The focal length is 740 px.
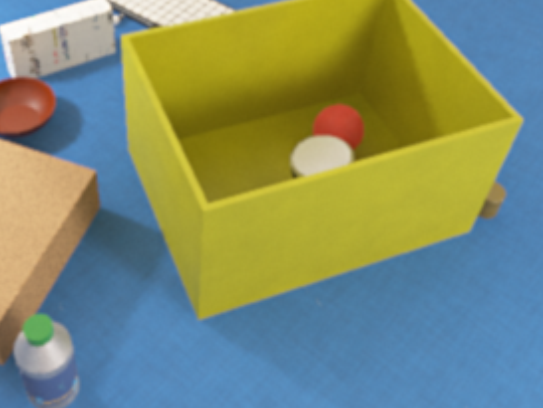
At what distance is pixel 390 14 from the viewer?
1.06 m

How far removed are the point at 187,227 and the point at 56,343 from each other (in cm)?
19.0

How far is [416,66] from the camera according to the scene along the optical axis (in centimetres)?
104.2

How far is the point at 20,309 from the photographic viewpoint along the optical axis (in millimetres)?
864

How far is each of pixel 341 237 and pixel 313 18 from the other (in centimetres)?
32.2

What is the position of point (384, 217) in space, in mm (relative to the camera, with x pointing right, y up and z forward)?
(138, -15, 931)

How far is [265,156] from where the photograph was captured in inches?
43.56

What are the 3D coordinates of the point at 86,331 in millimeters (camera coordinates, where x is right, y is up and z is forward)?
(-226, -154, 906)

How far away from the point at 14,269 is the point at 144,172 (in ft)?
0.77

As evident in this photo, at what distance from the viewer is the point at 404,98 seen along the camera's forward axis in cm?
109.6

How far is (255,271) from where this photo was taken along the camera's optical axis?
2.950ft

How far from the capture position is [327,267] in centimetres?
96.8

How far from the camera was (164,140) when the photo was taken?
33.25 inches

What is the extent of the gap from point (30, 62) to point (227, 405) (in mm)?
620

